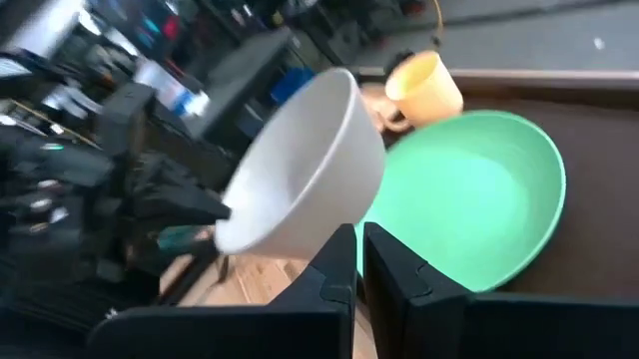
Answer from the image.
What's the range from the camera to pixel 77,183 in cm? Just the number. 23.1
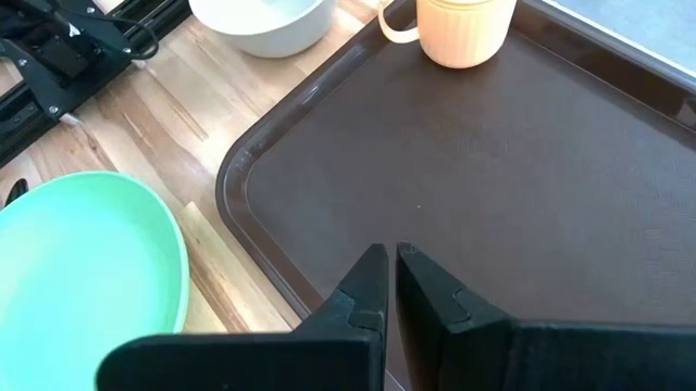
What's the range from the camera to pixel 190,261 in cm? Just the number. 33.4
